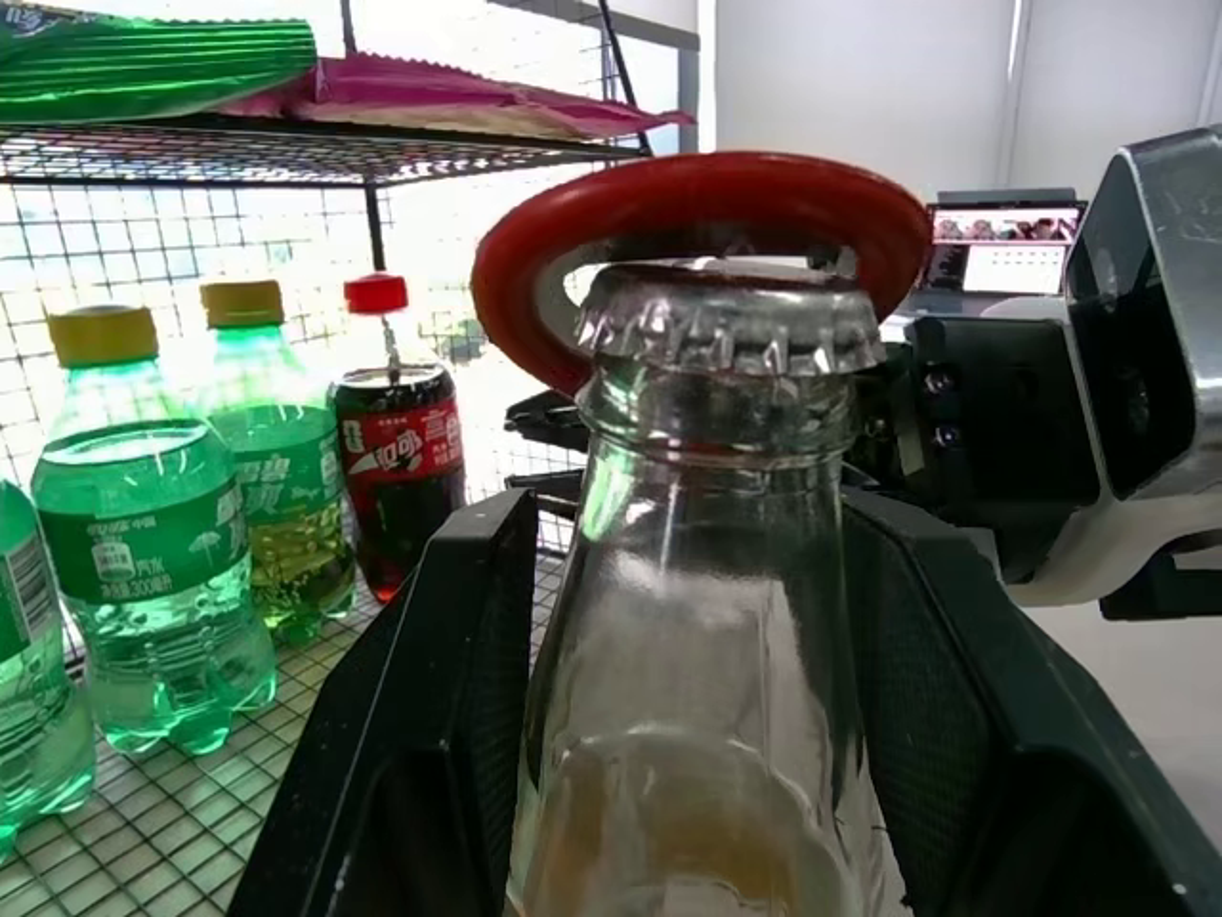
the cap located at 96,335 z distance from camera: 24.0 centimetres
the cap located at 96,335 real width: 1.8 centimetres
